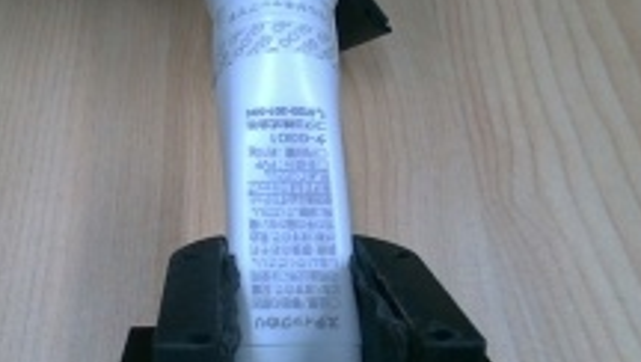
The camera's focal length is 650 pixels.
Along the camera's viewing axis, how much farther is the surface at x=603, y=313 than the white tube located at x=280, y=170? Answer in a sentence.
Relative to the camera, the surface at x=603, y=313 is deeper than the white tube located at x=280, y=170 by 3.5 inches.
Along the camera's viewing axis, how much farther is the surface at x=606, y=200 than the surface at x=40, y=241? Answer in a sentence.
Relative to the camera, the surface at x=606, y=200 is deeper than the surface at x=40, y=241 by 1.6 inches.
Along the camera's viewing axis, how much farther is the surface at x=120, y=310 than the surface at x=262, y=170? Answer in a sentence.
Relative to the camera, the surface at x=120, y=310 is deeper than the surface at x=262, y=170 by 2.5 inches.
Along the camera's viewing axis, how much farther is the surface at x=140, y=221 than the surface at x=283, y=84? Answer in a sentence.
Relative to the camera, the surface at x=140, y=221 is deeper than the surface at x=283, y=84 by 3.0 inches.
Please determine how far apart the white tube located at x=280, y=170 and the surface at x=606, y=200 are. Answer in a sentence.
distance from the white tube located at x=280, y=170 to the surface at x=606, y=200 is roughly 5.6 inches
